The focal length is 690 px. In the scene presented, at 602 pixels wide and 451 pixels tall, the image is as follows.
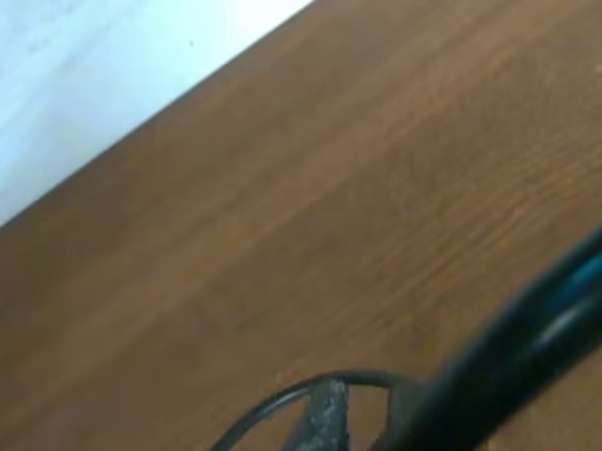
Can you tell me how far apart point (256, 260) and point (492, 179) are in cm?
16.0

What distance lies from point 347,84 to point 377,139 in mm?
54

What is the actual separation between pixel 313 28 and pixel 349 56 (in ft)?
0.14

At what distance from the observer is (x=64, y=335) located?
19.51 inches

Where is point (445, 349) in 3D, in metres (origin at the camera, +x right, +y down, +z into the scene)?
(0.082, 0.070, 0.387)

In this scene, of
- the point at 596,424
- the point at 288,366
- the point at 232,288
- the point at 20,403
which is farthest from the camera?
the point at 20,403

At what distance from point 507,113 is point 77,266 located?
0.32 metres

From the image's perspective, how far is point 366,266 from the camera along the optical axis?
426 millimetres

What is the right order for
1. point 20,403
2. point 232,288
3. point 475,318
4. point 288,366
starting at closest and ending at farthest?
point 475,318, point 288,366, point 232,288, point 20,403

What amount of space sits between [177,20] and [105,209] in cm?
14.8

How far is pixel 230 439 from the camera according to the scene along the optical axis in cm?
41.8

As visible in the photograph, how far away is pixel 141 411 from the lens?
44.9 cm

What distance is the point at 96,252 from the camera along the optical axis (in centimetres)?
51.3

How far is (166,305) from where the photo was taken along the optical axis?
0.47m

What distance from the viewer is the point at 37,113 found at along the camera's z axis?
0.50 m

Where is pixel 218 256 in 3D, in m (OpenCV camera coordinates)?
(-0.054, 0.020, 0.471)

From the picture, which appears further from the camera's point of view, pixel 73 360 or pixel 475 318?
pixel 73 360

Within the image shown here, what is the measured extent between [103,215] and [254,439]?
20.8 cm

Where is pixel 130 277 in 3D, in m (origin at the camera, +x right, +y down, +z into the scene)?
(-0.115, 0.035, 0.492)

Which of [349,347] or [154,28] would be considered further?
[154,28]

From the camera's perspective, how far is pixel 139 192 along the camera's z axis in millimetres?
520

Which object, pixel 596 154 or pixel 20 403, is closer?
pixel 596 154

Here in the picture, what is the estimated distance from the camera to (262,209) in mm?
472
